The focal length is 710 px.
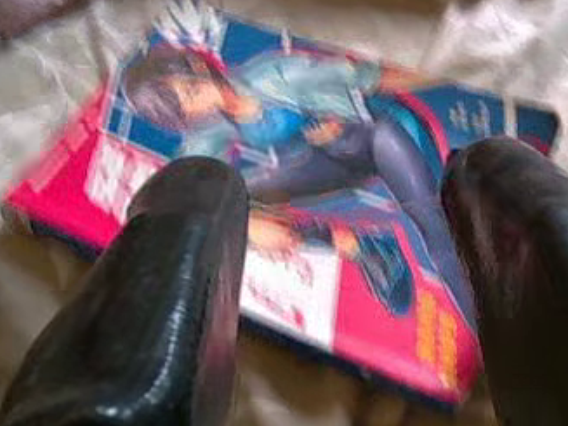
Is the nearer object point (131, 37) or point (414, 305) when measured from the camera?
point (414, 305)

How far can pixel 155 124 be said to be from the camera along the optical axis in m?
0.343

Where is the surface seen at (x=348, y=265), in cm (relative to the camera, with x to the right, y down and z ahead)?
(2.8, 2.2, 29.1)

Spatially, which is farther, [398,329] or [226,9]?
[226,9]

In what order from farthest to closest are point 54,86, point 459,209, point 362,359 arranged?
1. point 54,86
2. point 362,359
3. point 459,209

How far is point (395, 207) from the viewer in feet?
1.004

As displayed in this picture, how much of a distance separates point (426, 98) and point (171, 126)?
4.98 inches

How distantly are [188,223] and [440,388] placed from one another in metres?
0.206

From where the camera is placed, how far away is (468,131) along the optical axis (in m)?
0.328

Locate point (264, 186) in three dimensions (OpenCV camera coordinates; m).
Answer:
(-0.008, -0.012, 0.318)

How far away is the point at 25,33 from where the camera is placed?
39.0cm

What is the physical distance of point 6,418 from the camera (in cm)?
6.6

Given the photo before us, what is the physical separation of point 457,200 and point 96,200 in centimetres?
24.8

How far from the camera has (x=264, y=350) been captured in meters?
0.285

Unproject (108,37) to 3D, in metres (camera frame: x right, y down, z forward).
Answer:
(-0.095, -0.096, 0.387)

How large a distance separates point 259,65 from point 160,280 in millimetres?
308

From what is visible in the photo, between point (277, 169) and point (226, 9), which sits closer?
point (277, 169)

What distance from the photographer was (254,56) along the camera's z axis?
0.366 meters

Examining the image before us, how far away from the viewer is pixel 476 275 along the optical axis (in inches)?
3.46

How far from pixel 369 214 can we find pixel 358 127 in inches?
2.01

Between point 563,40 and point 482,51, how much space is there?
0.169ft

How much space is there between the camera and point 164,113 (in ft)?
1.135

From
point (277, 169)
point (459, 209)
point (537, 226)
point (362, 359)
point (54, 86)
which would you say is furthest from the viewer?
point (54, 86)
